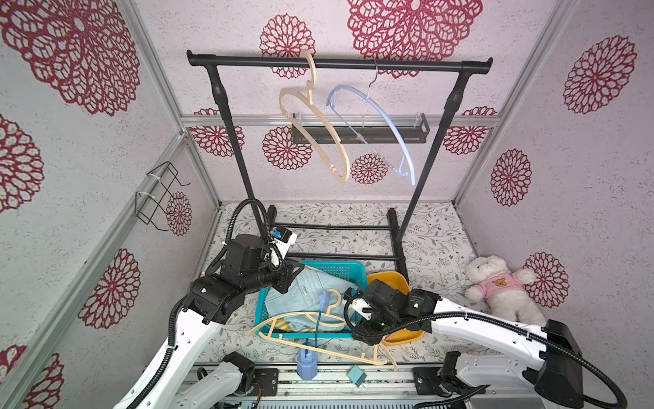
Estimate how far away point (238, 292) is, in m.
0.474
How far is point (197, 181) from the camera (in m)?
1.120
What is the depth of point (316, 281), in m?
0.841
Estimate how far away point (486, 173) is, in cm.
107.5
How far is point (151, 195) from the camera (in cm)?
76.5
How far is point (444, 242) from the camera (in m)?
1.087
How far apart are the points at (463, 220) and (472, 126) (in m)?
0.445
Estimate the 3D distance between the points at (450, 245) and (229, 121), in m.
0.954
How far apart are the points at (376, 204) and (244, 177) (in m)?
0.660
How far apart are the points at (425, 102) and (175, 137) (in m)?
0.927
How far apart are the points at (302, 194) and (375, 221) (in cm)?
37.6
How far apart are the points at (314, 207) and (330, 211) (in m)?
0.082
